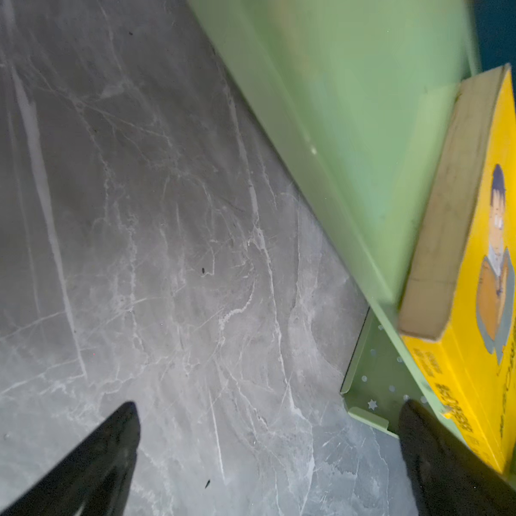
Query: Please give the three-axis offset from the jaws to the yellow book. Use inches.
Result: right by 3.4; up by 0.7; forward by 1.4
